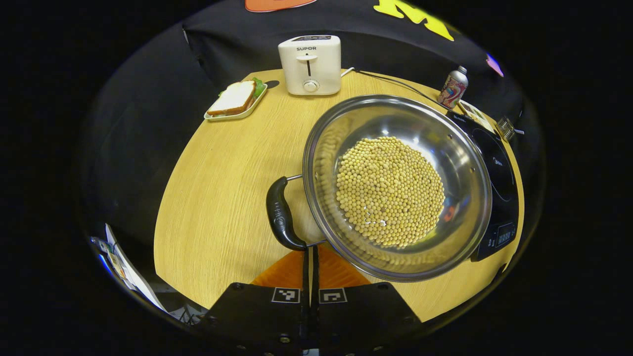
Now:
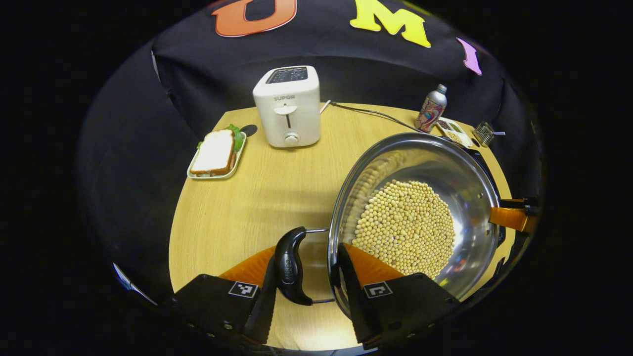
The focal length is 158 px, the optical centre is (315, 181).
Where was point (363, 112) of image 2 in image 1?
[385, 80]
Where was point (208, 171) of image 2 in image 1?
[225, 110]
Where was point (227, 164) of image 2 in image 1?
[244, 105]
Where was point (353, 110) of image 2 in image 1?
[376, 77]
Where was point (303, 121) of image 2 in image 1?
[323, 74]
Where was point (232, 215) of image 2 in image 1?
[238, 148]
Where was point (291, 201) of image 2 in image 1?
[298, 137]
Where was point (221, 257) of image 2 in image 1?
[215, 192]
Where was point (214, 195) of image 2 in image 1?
[226, 132]
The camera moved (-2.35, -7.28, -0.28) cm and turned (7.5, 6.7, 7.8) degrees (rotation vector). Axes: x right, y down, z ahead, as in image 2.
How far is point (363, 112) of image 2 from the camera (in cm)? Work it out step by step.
Same point in image 1: (385, 80)
Lens distortion: too large to triangulate
Depth by eye ~ 36.9 cm
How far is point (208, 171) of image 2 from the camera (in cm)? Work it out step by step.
Same point in image 1: (225, 110)
Lens distortion: too large to triangulate
Depth by eye ~ 22.4 cm
